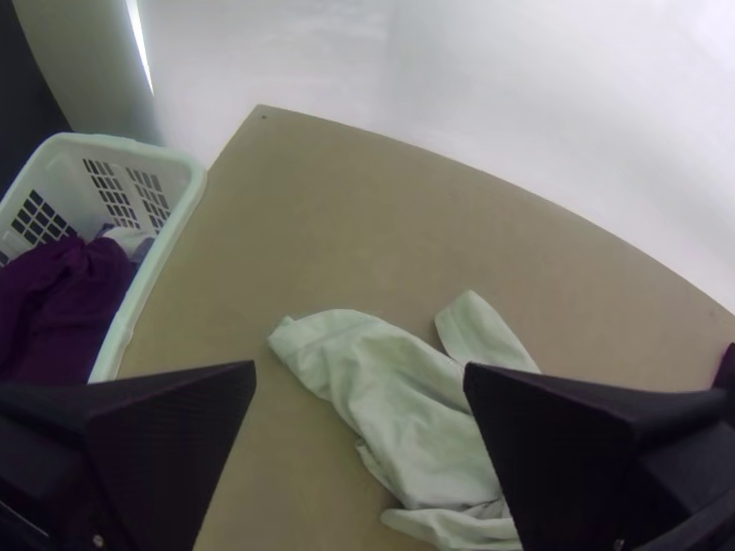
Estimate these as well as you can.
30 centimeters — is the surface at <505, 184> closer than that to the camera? nope
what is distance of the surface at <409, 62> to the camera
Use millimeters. Its depth is about 461 millimeters.
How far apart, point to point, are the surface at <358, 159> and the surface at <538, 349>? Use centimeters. Approximately 32.0 centimeters.
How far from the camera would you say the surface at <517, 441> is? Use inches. About 2.9 inches from the camera.
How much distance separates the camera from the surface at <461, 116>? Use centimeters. Somewhere near 51.9 centimeters.
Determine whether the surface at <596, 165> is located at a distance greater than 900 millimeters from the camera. nope
